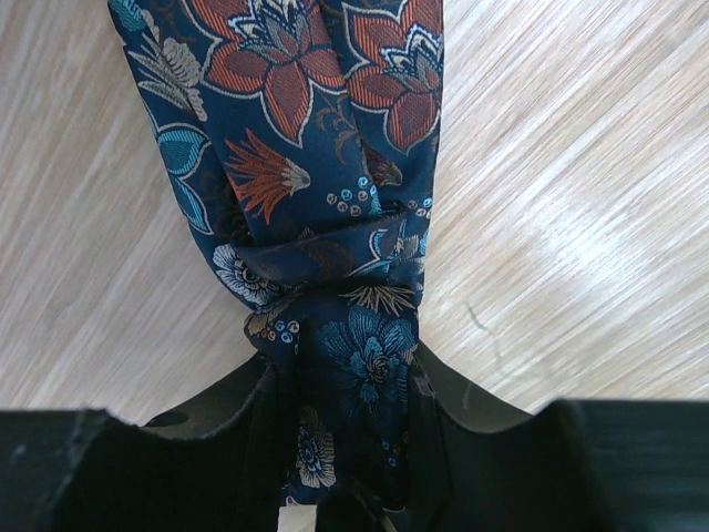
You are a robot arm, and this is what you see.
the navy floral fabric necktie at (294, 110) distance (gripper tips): 0.079 metres
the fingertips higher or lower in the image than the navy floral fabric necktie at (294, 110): lower
